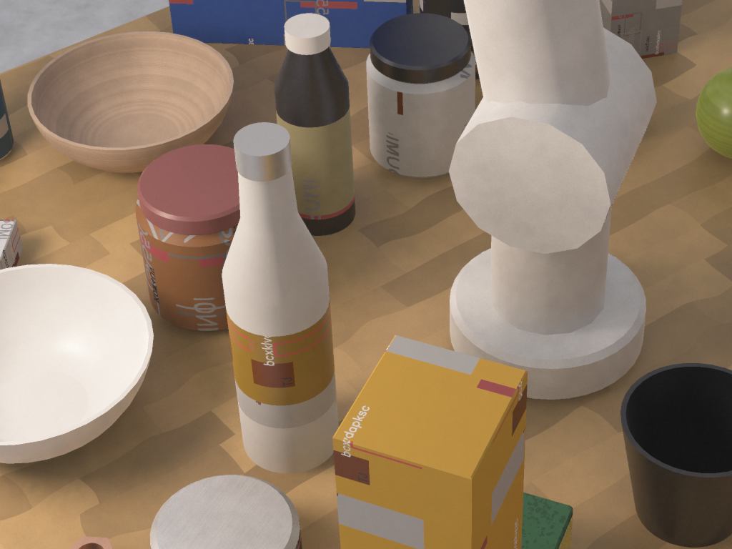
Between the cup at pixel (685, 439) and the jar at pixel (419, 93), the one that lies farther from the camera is the jar.
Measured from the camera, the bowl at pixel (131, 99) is 51.2 inches away.
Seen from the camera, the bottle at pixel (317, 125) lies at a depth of 43.9 inches.
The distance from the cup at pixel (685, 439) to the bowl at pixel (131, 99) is 21.4 inches.
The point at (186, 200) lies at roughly 41.5 inches from the camera.
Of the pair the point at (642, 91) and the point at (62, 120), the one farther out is the point at (62, 120).
